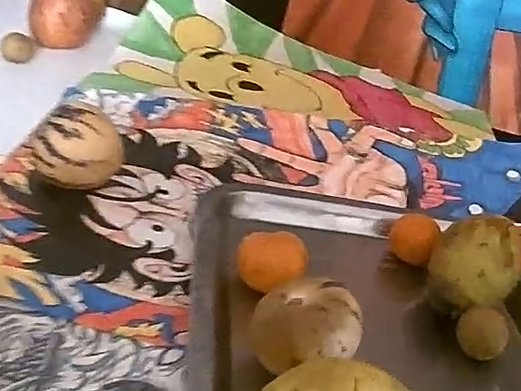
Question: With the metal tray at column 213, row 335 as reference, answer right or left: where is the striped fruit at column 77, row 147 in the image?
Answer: left

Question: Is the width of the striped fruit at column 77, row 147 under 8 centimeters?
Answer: Yes.

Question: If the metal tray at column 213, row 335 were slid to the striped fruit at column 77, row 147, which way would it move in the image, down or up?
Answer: up

